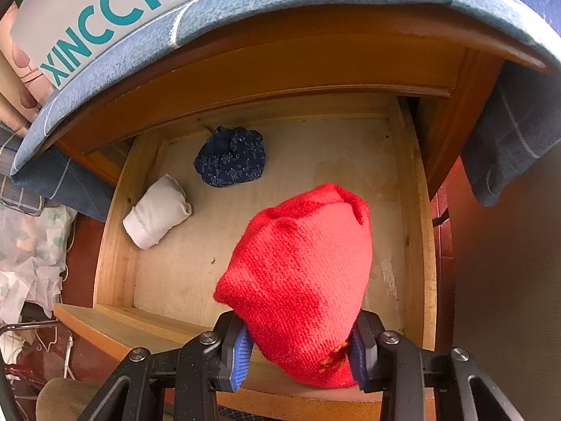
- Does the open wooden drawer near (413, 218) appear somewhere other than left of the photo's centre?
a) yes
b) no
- a
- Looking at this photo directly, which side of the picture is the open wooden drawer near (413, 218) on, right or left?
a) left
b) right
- b
